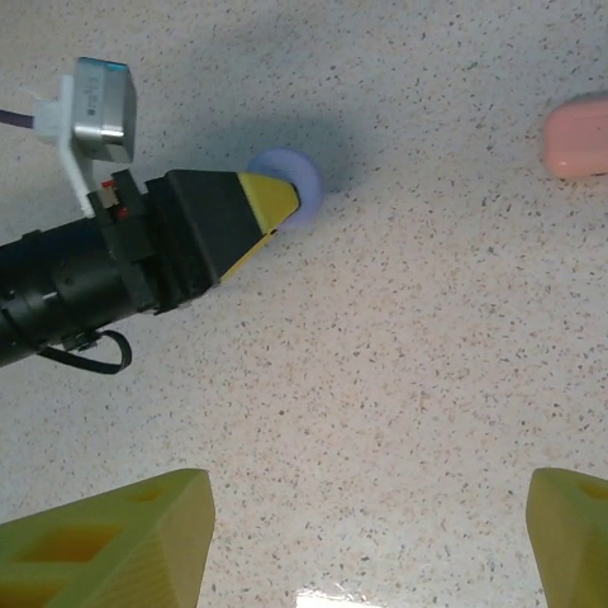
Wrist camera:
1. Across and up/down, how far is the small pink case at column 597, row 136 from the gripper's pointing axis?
128 mm right and 38 mm up.
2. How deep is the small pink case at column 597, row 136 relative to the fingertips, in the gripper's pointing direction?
218 mm.
